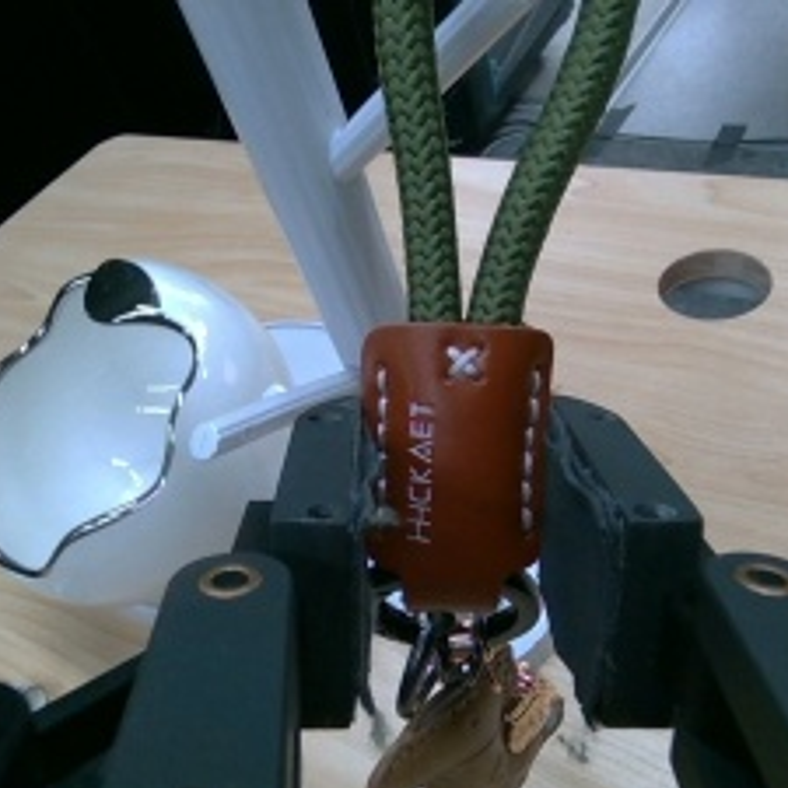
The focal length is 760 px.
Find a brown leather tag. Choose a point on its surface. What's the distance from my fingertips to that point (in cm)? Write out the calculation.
Where the fingertips would meet: at (450, 464), depth ≈ 11.2 cm
Brown leather tag: at (457, 376), depth ≈ 8.7 cm
Ahead = object depth − fingertip depth = 8.7 − 11.2 = -2.5 cm
Right of the fingertips ≈ -0.1 cm
Down from the fingertips ≈ -1.1 cm
Distance = √(ahead² + right² + down²) = √((-2.5)² + (-0.1)² + (-1.1)²) = 2.7 cm
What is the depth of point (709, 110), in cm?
161.4
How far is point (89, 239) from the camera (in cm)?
56.2
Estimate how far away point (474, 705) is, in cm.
10.1
